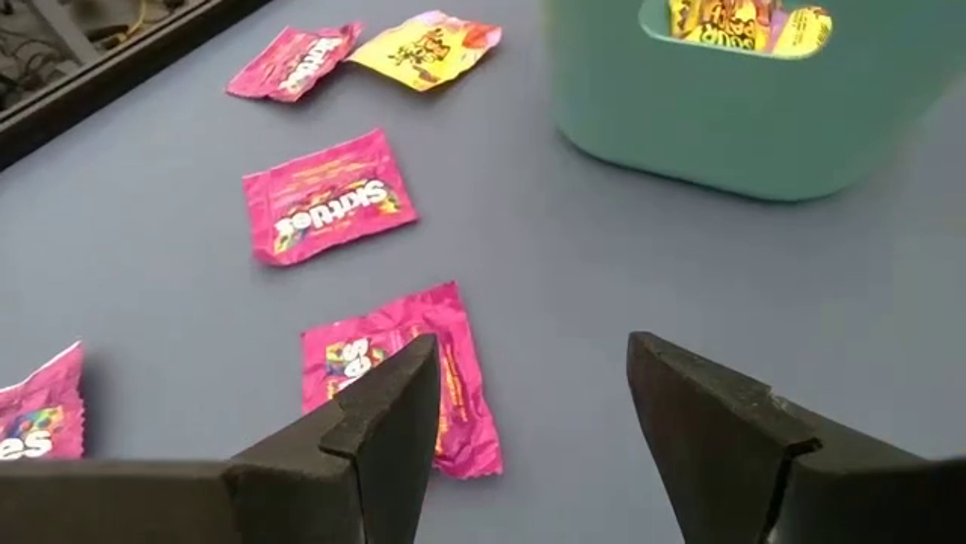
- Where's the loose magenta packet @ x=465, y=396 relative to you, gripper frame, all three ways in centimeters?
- left: 1.8 cm, down: 5.1 cm and forward: 6.2 cm
